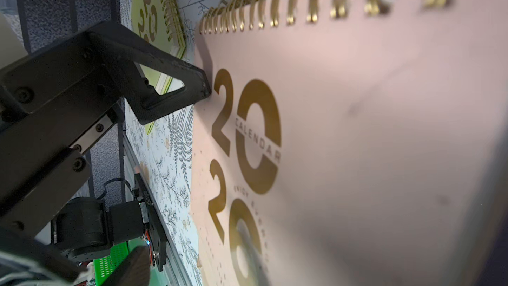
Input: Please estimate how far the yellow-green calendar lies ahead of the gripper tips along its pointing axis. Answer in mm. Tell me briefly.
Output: 210 mm more.
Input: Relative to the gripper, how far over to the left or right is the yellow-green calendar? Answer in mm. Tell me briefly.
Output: Probably 79 mm to the left.
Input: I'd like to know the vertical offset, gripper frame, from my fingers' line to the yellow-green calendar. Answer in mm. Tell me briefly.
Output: Around 70 mm up, I think.
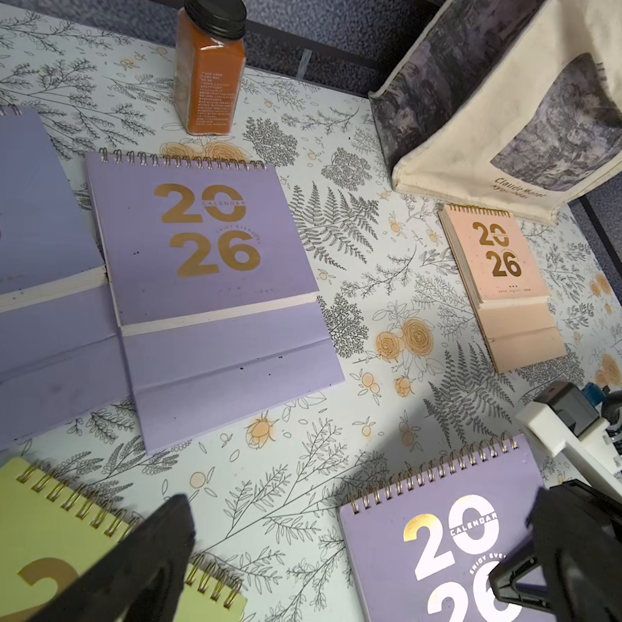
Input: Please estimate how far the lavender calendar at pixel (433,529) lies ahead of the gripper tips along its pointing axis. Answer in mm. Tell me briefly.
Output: 94 mm more.
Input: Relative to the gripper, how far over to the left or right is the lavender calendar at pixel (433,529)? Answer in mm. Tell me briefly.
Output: Probably 52 mm to the right.
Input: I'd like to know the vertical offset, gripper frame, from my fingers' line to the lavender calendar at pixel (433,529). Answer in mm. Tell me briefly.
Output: Around 157 mm down, I think.
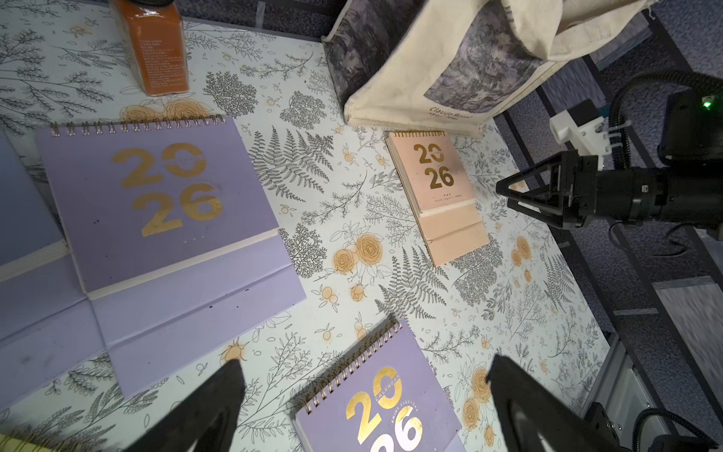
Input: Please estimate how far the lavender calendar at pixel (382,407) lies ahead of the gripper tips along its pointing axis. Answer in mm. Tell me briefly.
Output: 97 mm more.
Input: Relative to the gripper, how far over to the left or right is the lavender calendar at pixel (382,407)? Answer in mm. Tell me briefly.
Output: Probably 19 mm to the right.
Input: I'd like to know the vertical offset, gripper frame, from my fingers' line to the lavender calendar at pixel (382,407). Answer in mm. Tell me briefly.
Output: Around 197 mm down, I think.
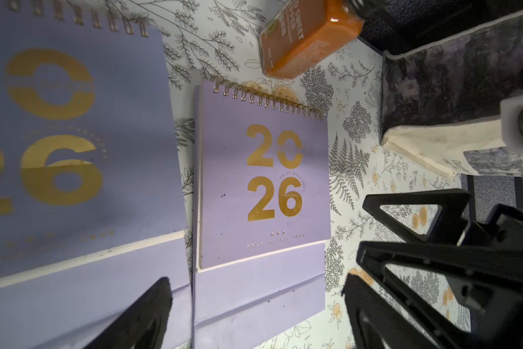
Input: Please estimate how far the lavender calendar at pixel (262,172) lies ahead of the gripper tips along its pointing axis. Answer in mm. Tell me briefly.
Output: 98 mm more.
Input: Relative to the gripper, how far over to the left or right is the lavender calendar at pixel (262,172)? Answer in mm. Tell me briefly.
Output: Probably 6 mm to the right.
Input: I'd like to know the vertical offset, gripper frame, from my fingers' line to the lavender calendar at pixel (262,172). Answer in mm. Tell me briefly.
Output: Around 8 mm up, I think.
